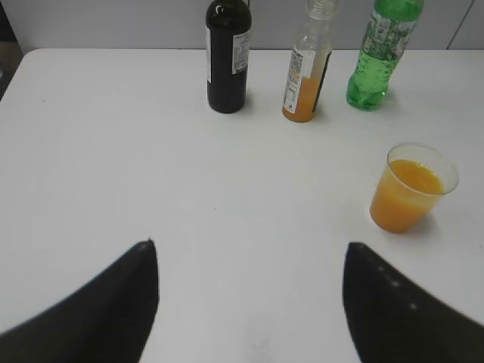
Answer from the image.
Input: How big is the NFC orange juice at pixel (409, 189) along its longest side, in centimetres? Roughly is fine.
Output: Approximately 8 cm.
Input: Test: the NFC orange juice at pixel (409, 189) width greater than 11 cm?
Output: no
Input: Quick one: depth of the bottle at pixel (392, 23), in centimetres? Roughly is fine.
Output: Close to 49 cm.
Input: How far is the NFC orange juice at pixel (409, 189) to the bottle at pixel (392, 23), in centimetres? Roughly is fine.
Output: That's roughly 24 cm.
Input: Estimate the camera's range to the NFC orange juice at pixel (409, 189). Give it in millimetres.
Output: It's 381 mm away.
